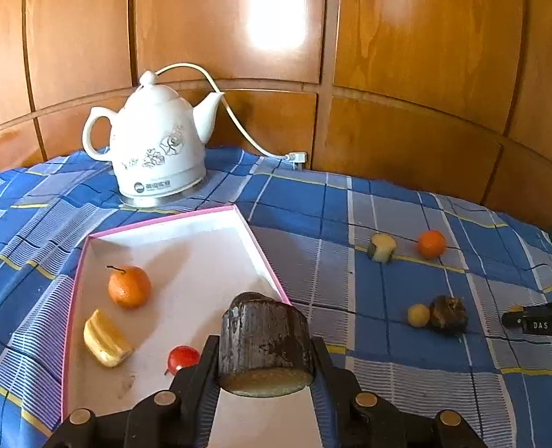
Of the yellow slice near column 106, row 339 and the wood-panelled wall near column 406, row 60, which lies nearer to the camera? Reply in plain English.
The nearer one is the yellow slice.
The cherry tomato near column 182, row 358 — depth? Reply in plain English.
About 6.9 inches.
In this picture, how far from the camera is the tangerine near column 129, row 286? Reply in plain English.
It's roughly 8.8 inches from the lens.
How far is the dark-skinned fruit chunk near column 264, row 345 from where the picture was taken? Reply in plain English.
It's roughly 3.5 inches from the lens.
Compute the depth of the white ceramic kettle near column 154, row 140 in camera coordinates. Reply in plain English.
Roughly 13.9 inches from the viewpoint.
what is distance of the surface at column 429, row 76 to the camera
Reply in plain English.
About 16.1 inches.
How far off is the pink-rimmed white tray near column 172, row 242 from whoever took this picture? Reply in plain English.
Its depth is about 12.6 inches.
